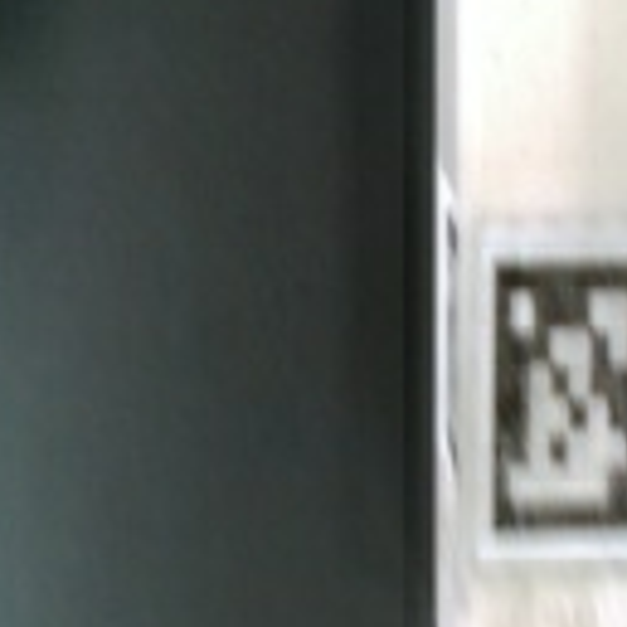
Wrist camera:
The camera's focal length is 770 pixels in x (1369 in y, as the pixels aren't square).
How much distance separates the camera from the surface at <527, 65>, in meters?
0.088 meters

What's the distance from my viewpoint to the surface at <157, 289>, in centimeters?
12.5 centimeters

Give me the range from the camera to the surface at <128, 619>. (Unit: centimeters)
13.2 centimeters

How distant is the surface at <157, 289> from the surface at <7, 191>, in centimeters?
2.3 centimeters

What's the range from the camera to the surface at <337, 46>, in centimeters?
11.9 centimeters

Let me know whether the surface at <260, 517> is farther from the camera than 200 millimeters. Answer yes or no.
no

